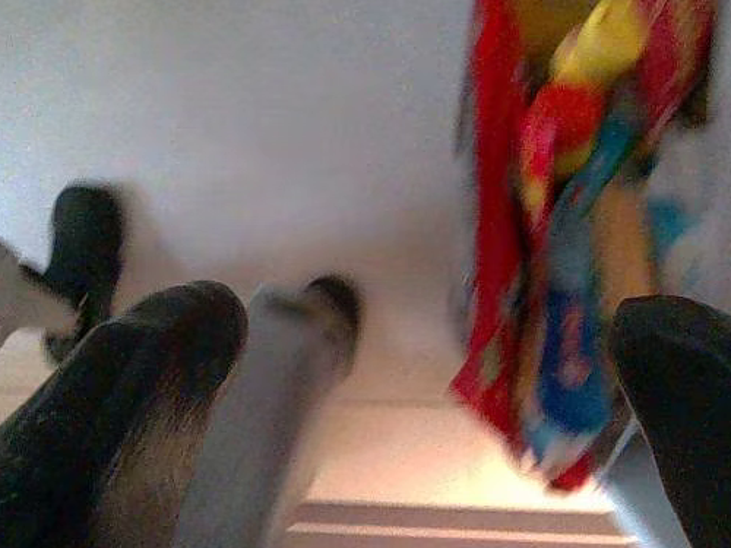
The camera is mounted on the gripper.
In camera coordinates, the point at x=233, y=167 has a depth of 59 centimeters.
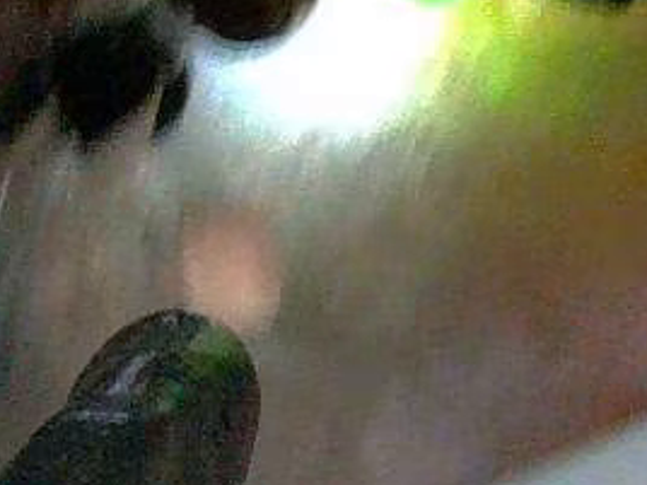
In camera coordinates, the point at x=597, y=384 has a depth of 18 centimeters.
